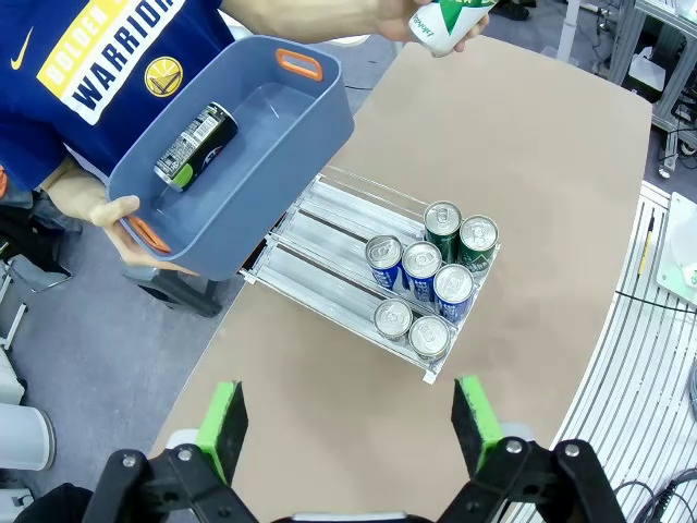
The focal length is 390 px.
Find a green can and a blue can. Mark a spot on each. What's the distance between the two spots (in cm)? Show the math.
Green can: at (441, 217), depth ≈ 51.5 cm
Blue can: at (453, 283), depth ≈ 48.2 cm
Offset across the image ≈ 8.8 cm
Depth offset = 51.5 − 48.2 = 3.3 cm
Straight-line distance = √(offset across the image² + depth offset²) = √(8.8² + 3.3²) = 9.4 cm
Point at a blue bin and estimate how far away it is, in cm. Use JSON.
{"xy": [281, 89], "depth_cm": 49.0}
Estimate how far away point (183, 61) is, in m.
0.500
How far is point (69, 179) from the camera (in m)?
0.496
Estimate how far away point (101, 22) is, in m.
0.376
